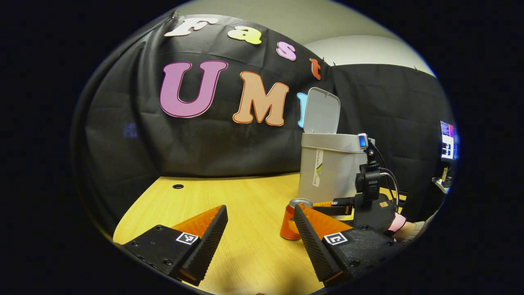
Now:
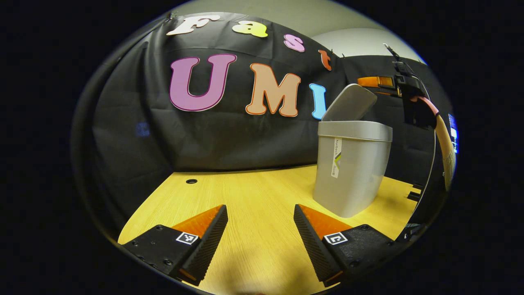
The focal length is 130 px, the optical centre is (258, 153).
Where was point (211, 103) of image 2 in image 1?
[199, 110]
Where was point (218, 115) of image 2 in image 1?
[206, 122]
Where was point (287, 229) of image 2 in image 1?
[271, 235]
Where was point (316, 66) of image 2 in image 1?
[306, 76]
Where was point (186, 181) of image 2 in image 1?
[173, 186]
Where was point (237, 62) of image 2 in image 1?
[228, 69]
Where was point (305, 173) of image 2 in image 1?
[289, 181]
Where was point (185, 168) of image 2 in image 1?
[171, 173]
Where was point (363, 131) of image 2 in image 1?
[342, 144]
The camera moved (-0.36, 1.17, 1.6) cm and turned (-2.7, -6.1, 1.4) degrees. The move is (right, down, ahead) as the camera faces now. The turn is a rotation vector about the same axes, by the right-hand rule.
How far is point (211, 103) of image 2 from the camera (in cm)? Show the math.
Same point in image 1: (199, 110)
Lens distortion: too large to triangulate
Estimated depth ≈ 47.0 cm
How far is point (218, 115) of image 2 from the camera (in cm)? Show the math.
Same point in image 1: (206, 122)
Lens distortion: too large to triangulate
Estimated depth ≈ 51.0 cm
